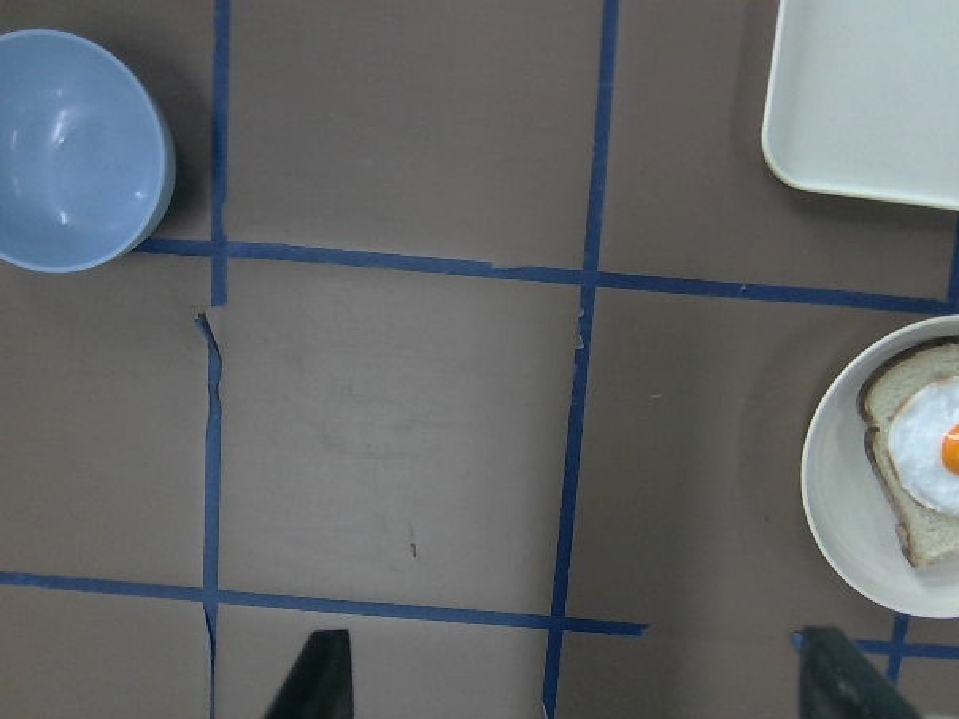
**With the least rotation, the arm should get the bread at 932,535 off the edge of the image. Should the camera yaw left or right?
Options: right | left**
left

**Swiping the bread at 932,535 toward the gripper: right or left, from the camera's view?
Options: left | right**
left

